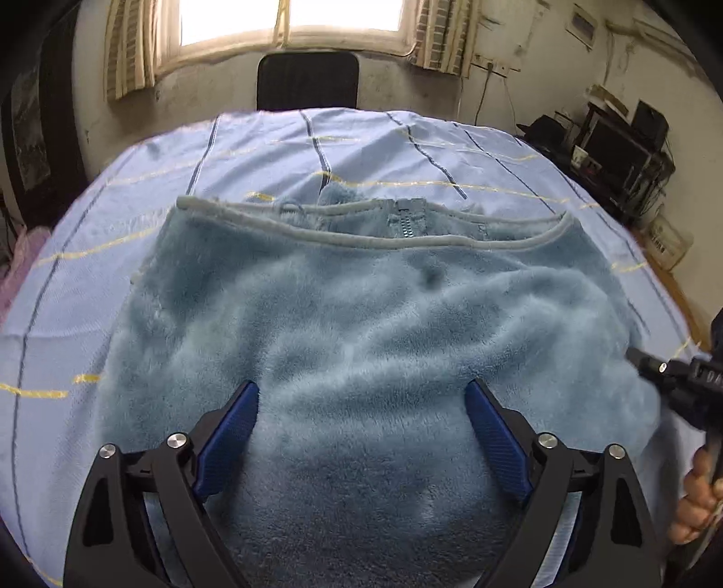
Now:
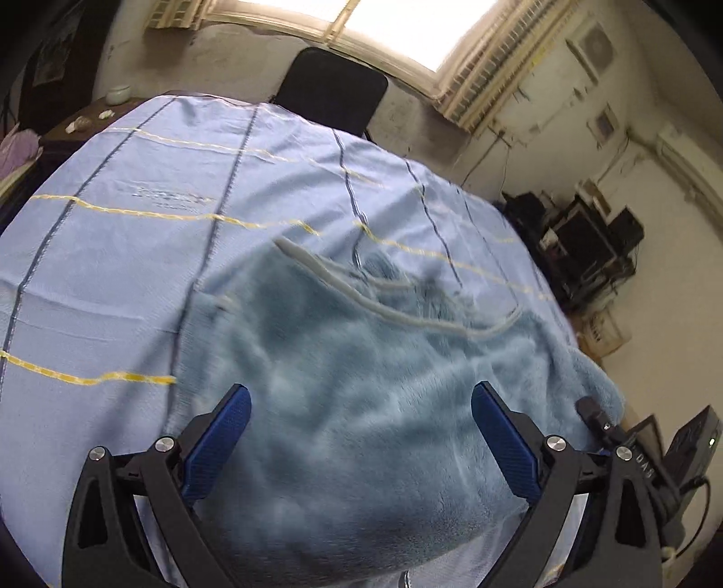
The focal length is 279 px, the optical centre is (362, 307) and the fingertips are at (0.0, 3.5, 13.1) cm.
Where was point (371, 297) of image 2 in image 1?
[311, 227]
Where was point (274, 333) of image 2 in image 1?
[182, 294]
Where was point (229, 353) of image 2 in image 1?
[128, 322]
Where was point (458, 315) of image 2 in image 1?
[458, 226]
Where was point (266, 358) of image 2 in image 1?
[171, 323]
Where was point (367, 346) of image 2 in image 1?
[304, 286]
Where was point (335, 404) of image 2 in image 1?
[255, 368]
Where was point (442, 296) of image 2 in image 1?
[426, 207]
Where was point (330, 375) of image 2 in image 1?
[250, 331]
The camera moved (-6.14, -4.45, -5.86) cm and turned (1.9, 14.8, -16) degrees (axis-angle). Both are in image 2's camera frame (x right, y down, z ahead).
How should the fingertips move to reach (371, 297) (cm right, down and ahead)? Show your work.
Match in image 1: (311, 227)
Lens distortion: small
Without the rotation = (311, 227) rotated by (-1.9, -14.8, 16) degrees = (258, 209)
Shift in x = 258 − 371 = -113 px
Pixels from centre = 258 − 362 = -104 px
Depth = (focal length × move right − pixels from centre × move ahead) / shift = (279 × (-6.14) − (-104) × (-5.86)) / (-113) = (-1713.06 − 609.44) / (-113) = -2322.5 / (-113) = 20.6 cm
Right of the camera = (x − centre x) × depth / focal length = (371 − 362) × 20.6 / 279 = 0.7 cm
Down from the camera = (y − centre y) × depth / focal length = (297 − 307) × 20.6 / 279 = -0.7 cm
Offset = (right, down, depth) − fingertips = (0.7, -0.7, 20.6) − (0.0, 3.5, 13.1) = (0.7, -4.2, 7.5) cm
Would the fingertips close on that exact spot? no
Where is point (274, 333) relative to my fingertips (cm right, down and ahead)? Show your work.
Match in image 1: (182, 294)
Lens distortion: too large to triangulate
Estimated depth ≈ 15.0 cm
Right of the camera ≈ -4.9 cm
Down from the camera ≈ 1.4 cm
Offset = (right, down, depth) − fingertips = (-4.9, 1.4, 15.0) − (0.0, 3.5, 13.1) = (-4.9, -2.1, 1.9) cm
Would the fingertips close on that exact spot? no
